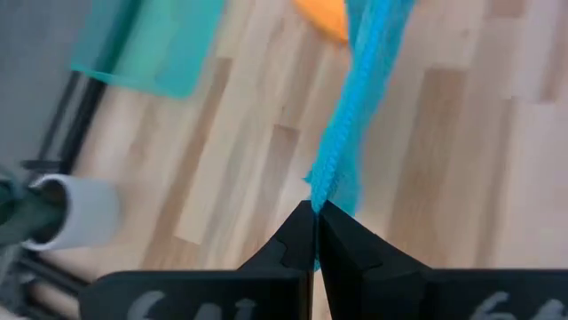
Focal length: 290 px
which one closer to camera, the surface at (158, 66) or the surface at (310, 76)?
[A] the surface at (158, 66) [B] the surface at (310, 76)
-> B
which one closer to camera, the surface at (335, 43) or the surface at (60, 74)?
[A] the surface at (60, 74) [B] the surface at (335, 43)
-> B
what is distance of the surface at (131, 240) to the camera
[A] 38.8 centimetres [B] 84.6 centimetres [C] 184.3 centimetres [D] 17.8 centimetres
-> A
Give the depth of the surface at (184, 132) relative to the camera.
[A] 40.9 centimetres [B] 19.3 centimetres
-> A
